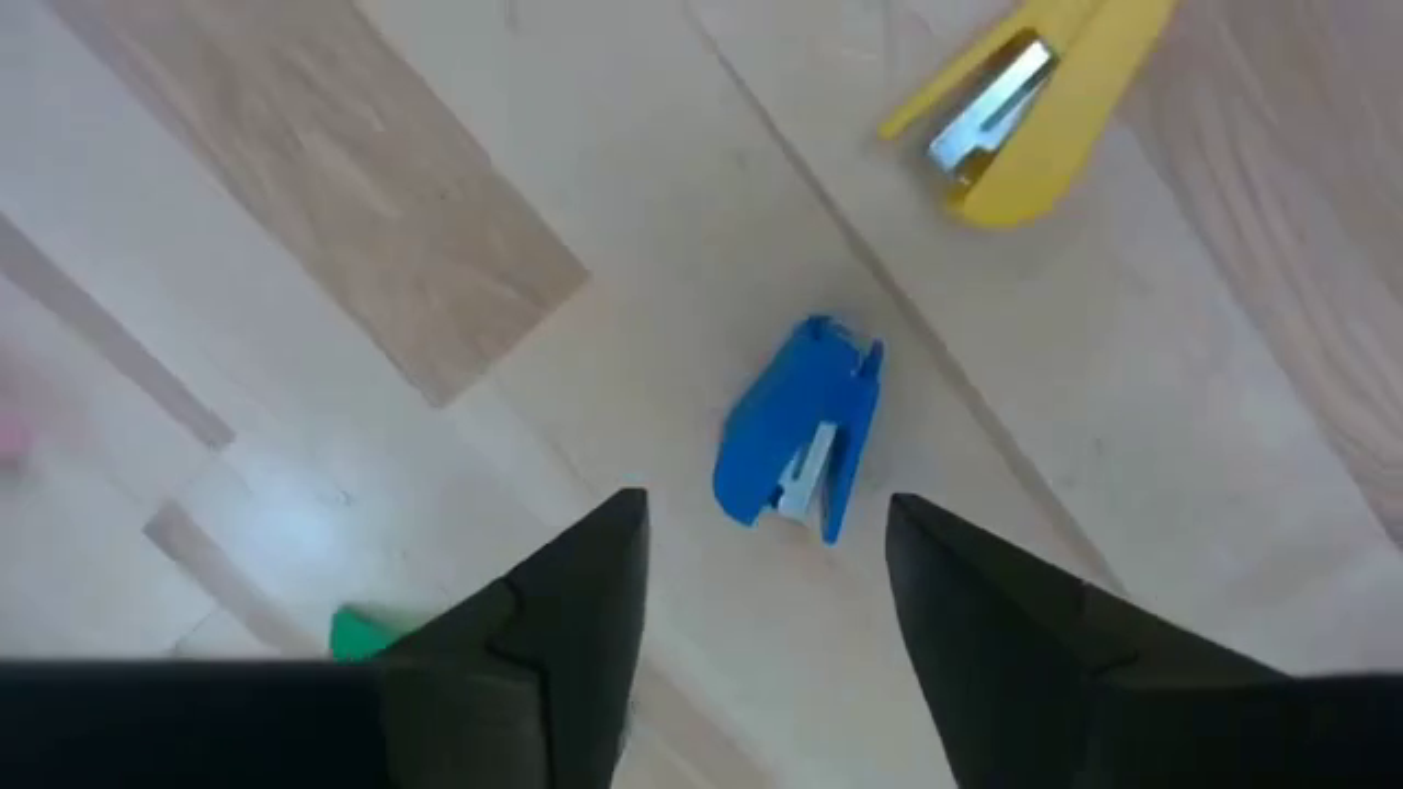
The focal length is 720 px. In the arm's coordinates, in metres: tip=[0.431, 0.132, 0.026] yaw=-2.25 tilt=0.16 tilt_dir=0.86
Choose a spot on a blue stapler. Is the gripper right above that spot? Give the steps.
Blue stapler: at (801, 417)
Spot straight below the gripper: (781, 461)
Offset right in the picture: about 0.004 m
Offset up in the picture: about 0.008 m
Picture right, in the arm's axes = (cos(yaw), sin(yaw)) = (cos(-2.25), sin(-2.25)) = (-0.628, -0.778)
Picture up, in the arm's axes = (-sin(yaw), cos(yaw)) = (0.778, -0.628)
Move = offset right * picture right + offset up * picture up = 0.004 * (-0.628, -0.778) + 0.008 * (0.778, -0.628) = (0.004, -0.008) m
New position = tip + move = (0.431, 0.132) + (0.004, -0.008) = (0.435, 0.124) m
Length of the move = sqrt(0.004^2 + (-0.008)^2) = 0.009 m
Lined up (within 0.02 m)? 0.009 < 0.02, so yes
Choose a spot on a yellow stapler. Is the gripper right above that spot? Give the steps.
Yellow stapler: at (1048, 69)
Spot straight below the gripper: (781, 461)
Offset right in the picture: about 0.037 m
Offset up in the picture: about 0.064 m
Picture right, in the arm's axes = (cos(yaw), sin(yaw)) = (cos(-2.25), sin(-2.25)) = (-0.628, -0.778)
Picture up, in the arm's axes = (-sin(yaw), cos(yaw)) = (0.778, -0.628)
Move = offset right * picture right + offset up * picture up = 0.037 * (-0.628, -0.778) + 0.064 * (0.778, -0.628) = (0.027, -0.069) m
New position = tip + move = (0.431, 0.132) + (0.027, -0.069) = (0.458, 0.063) m
Length of the move = sqrt(0.027^2 + (-0.069)^2) = 0.074 m
Lined up (within 0.02 m)? 0.074 >= 0.02, so no
